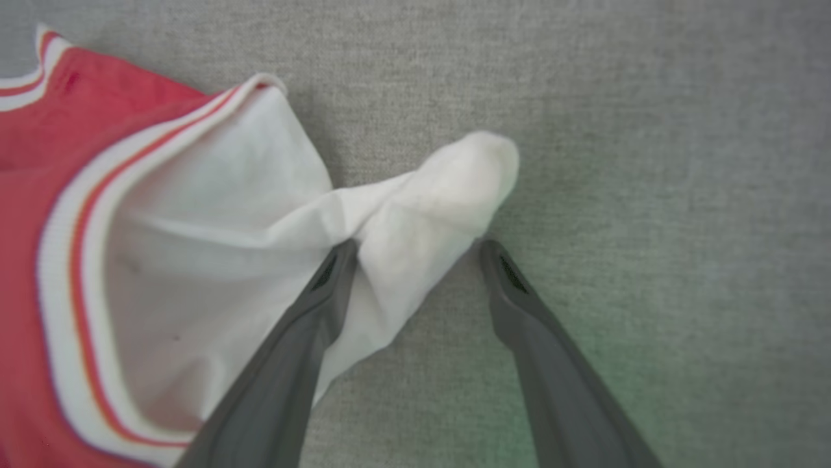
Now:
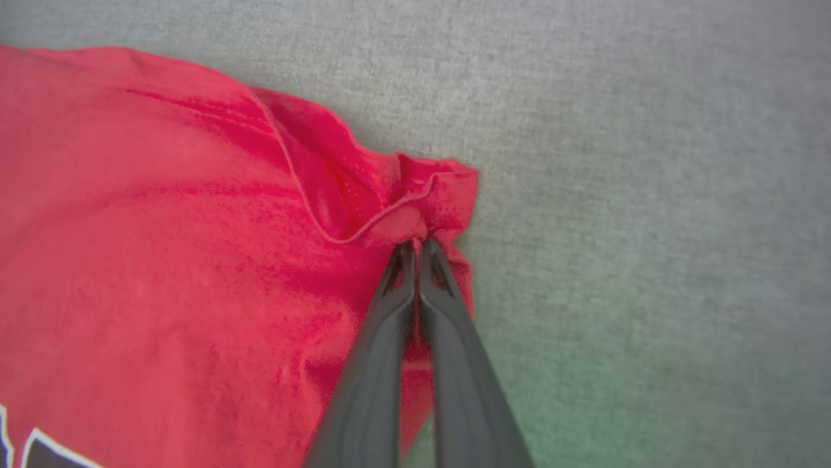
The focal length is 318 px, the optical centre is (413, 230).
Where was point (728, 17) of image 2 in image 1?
out of view
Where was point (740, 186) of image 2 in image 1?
out of view
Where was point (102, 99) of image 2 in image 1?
out of view
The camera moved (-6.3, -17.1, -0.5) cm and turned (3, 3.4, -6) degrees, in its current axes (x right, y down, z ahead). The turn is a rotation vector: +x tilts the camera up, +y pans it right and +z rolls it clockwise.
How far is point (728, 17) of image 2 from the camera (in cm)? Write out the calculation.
In image 1: out of view, so can't triangulate
Depth by eye ~ 9.6 cm
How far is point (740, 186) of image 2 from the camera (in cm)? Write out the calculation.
In image 1: out of view, so can't triangulate
Depth by eye ~ 9.2 cm
